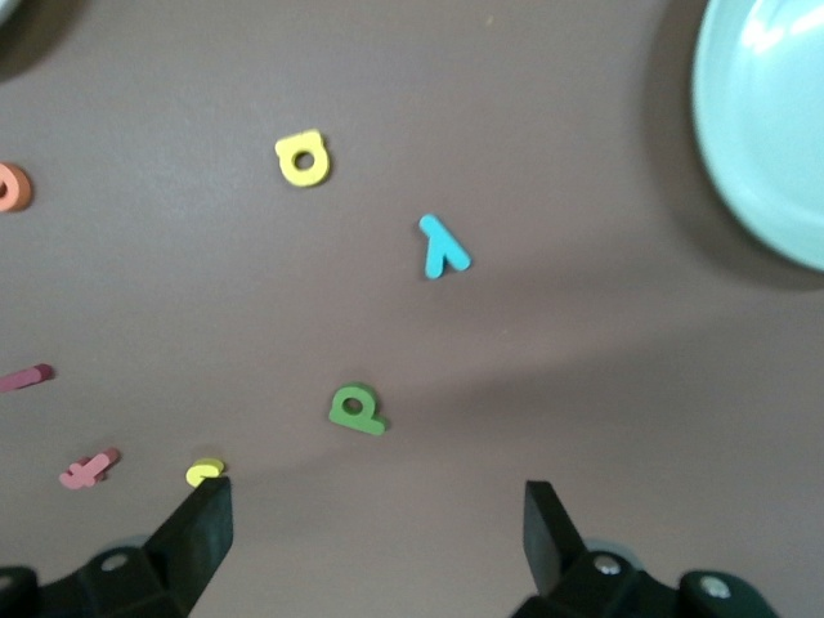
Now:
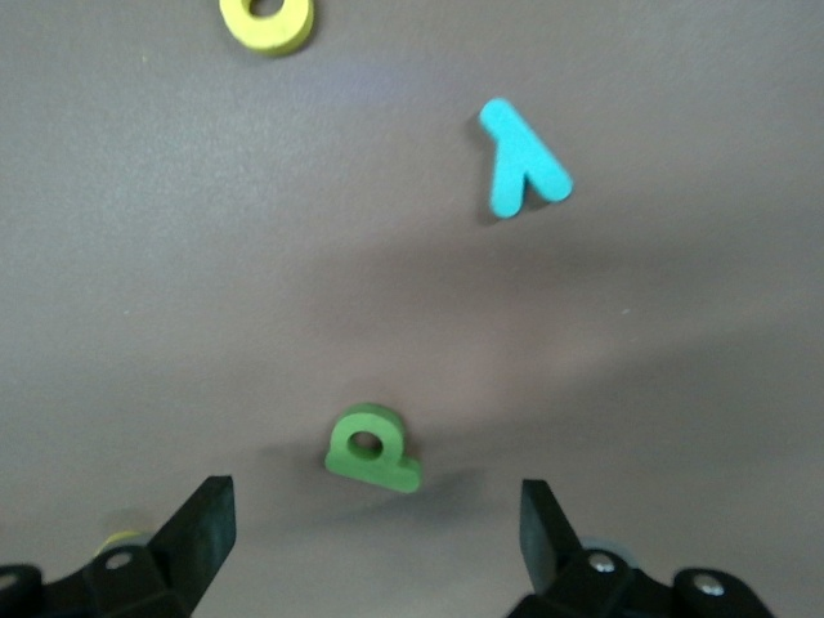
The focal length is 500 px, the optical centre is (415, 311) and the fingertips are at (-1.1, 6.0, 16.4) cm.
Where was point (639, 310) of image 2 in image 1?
[514, 331]
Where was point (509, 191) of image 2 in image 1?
[435, 264]
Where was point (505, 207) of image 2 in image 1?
[433, 273]
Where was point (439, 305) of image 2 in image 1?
[396, 326]
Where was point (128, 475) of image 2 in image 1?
[209, 423]
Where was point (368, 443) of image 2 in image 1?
[354, 405]
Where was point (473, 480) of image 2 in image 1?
[417, 429]
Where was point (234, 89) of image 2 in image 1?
[285, 205]
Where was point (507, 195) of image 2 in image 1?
[434, 266]
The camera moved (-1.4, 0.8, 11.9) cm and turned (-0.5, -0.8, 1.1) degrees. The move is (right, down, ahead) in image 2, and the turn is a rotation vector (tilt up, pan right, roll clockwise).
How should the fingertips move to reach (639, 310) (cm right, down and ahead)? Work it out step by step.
Match in image 1: (514, 331)
Lens distortion: small
Without the rotation = (514, 331) rotated by (0.5, 0.8, -1.1) degrees = (522, 325)
Parallax in x = 522 - 639 = -117 px
Pixels from centre = 522 - 415 = 107 px
Depth = (focal length × move right - pixels from centre × move ahead) / parallax = (500 × (-1.4) - 107 × 11.9) / (-117) = (-700 - 1273.3) / (-117) = -1973.3 / (-117) = 16.9 cm
Right of the camera = (x - centre x) × depth / focal length = (639 - 415) × 16.9 / 500 = 7.6 cm
Down from the camera = (y - centre y) × depth / focal length = (310 - 311) × 16.9 / 500 = 0.0 cm
From the fingertips = (right, down, depth) - fingertips = (7.6, 0.0, 16.9) - (-1.1, 6.0, 16.4) = (8.7, -6.0, 0.5) cm
Between the fingers? no
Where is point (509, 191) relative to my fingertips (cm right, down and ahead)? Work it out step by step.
Match in image 1: (435, 264)
Lens distortion: small
Without the rotation = (435, 264) rotated by (0.5, 0.8, -1.1) degrees = (441, 259)
Parallax in x = 441 - 509 = -68 px
Pixels from centre = 441 - 415 = 26 px
Depth = (focal length × move right - pixels from centre × move ahead) / parallax = (500 × (-1.4) - 26 × 11.9) / (-68) = (-700 - 309.4) / (-68) = -1009.4 / (-68) = 14.8 cm
Right of the camera = (x - centre x) × depth / focal length = (509 - 415) × 14.8 / 500 = 2.8 cm
Down from the camera = (y - centre y) × depth / focal length = (191 - 311) × 14.8 / 500 = -3.6 cm
From the fingertips = (right, down, depth) - fingertips = (2.8, -3.6, 14.8) - (-1.1, 6.0, 16.4) = (3.9, -9.6, -1.6) cm
Between the fingers? no
